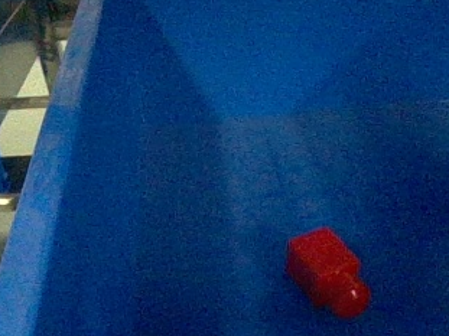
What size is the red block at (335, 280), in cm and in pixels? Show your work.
Real size: about 6.1 cm
Opposite edges: (299, 236), (361, 312)
Size in pixels = sqrt((361 - 299)^2 + (312 - 236)^2) = 98 px
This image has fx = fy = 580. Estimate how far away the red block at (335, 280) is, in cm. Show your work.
Depth = focal length * real size / size in pixels = 580 * 6.1 / 98 = 36.1 cm
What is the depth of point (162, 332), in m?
0.384
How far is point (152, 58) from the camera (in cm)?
54.8
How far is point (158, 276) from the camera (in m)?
0.425
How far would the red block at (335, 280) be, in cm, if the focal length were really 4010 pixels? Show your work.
Depth = focal length * real size / size in pixels = 4010 * 6.1 / 98 = 249.6 cm
